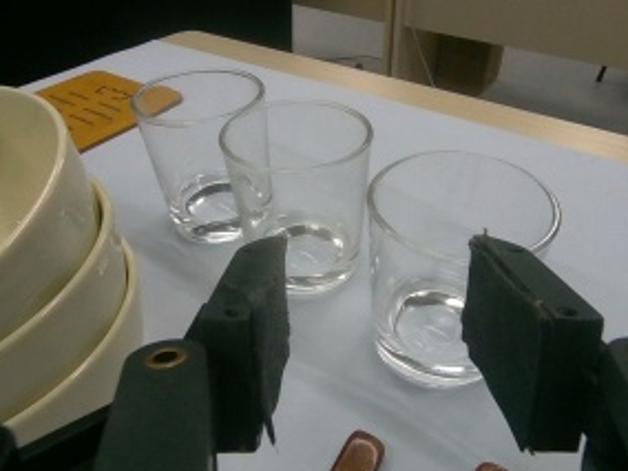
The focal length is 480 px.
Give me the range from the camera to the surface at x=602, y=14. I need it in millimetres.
1325 mm

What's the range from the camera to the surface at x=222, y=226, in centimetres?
29.5 cm

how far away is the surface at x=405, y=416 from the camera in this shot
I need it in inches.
8.1 in

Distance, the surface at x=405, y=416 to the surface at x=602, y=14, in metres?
1.535 m

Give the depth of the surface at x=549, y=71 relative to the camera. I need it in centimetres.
218.7 cm

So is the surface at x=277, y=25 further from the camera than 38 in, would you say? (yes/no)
Yes

